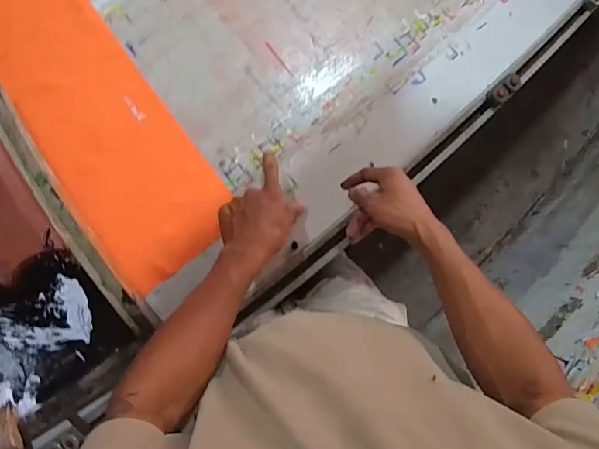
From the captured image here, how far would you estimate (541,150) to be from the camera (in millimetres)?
1501

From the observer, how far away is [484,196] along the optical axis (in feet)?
4.773

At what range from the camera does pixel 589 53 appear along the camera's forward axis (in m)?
1.528

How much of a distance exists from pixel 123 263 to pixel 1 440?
1.163 ft

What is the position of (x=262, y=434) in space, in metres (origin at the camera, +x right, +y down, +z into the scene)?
(-0.026, 0.151, 0.317)

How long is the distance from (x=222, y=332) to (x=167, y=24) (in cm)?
48.7

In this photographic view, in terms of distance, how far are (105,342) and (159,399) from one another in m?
0.276

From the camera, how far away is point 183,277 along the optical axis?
0.673 meters

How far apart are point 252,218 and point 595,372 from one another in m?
0.604

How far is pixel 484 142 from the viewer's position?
1.648m

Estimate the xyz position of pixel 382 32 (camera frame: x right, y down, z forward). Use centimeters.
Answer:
(13.4, -30.7, 71.6)

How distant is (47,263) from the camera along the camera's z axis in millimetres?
633

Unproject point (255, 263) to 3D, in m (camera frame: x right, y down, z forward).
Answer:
(-0.053, 0.048, 0.571)

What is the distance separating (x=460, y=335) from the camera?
485 millimetres

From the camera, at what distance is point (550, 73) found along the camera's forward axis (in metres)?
1.577

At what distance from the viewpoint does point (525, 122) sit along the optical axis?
1587 millimetres

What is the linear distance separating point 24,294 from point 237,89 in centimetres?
45.9

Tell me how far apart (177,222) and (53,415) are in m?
0.362
